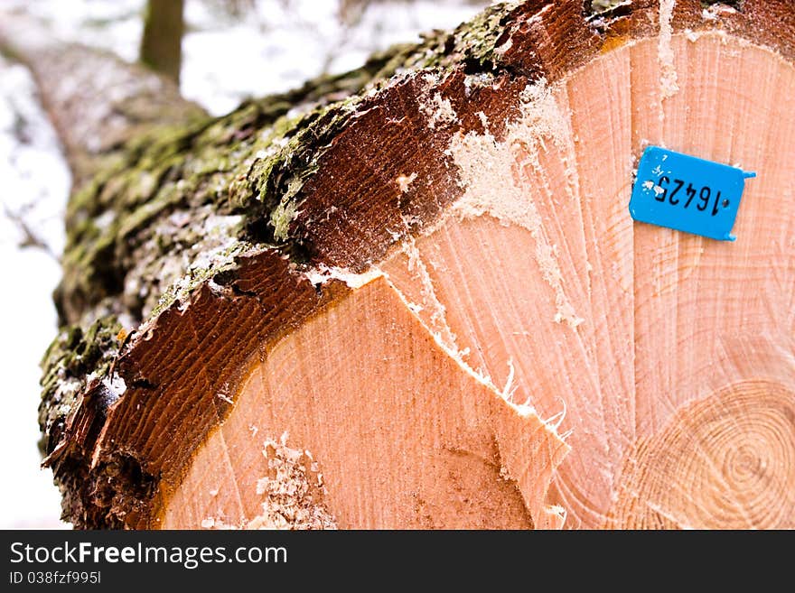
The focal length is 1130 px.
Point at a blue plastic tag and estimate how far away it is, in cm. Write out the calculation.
Position in the image: (687, 193)
Opposite edges: (635, 180), (739, 206)
Size in the image = √((739 - 635)² + (206 - 180)²) = 107 px
Actual size ≈ 3.2 cm
Distance from the camera = focal length × actual size / size in the image = 1130 × 3.2 / 107 = 33.8 cm
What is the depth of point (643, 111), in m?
0.335
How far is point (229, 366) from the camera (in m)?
0.317
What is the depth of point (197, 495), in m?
0.321
